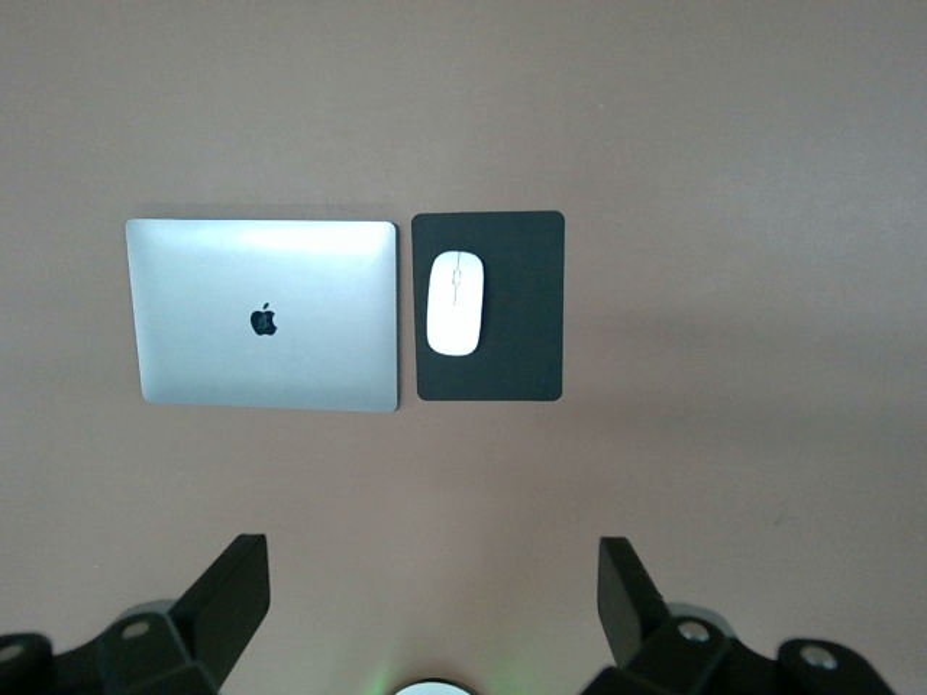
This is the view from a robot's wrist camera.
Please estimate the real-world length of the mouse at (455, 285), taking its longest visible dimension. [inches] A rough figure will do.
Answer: 4 inches
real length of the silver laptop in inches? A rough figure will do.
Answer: 12 inches
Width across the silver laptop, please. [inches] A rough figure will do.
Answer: 8 inches
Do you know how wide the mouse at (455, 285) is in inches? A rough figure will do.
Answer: 2 inches
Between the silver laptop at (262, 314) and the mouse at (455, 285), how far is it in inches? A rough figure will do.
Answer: 9 inches
